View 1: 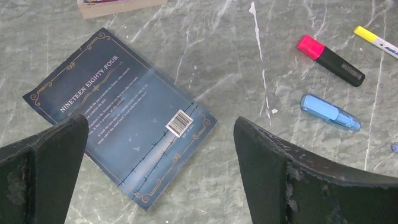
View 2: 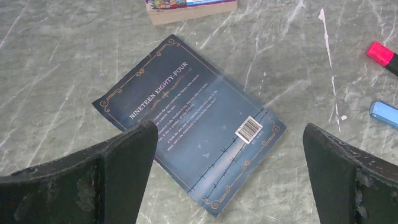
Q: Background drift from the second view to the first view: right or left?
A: left
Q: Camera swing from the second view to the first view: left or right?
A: right
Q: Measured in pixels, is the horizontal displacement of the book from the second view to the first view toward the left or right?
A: left
